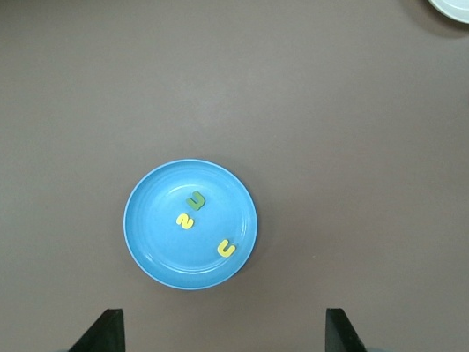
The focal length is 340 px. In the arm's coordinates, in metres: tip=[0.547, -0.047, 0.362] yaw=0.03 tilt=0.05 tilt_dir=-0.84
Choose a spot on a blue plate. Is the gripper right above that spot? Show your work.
Blue plate: pixel (175, 255)
Going straight down, the gripper lands at: (234, 198)
Error right in the picture: about -0.092 m
Error up in the picture: about -0.086 m
Picture right, in the arm's axes = (cos(yaw), sin(yaw)) = (cos(0.03), sin(0.03)) = (1.000, 0.030)
Picture up, in the arm's axes = (-sin(yaw), cos(yaw)) = (-0.030, 1.000)
Move = error right * picture right + error up * picture up = -0.092 * (1.000, 0.030) + (-0.086) * (-0.030, 1.000) = (-0.089, -0.089) m
New position = tip + move = (0.547, -0.047) + (-0.089, -0.089) = (0.458, -0.136) m
Length of the move = sqrt((-0.089)^2 + (-0.089)^2) = 0.126 m
Lined up (within 0.02 m)? 0.126 >= 0.02, so no
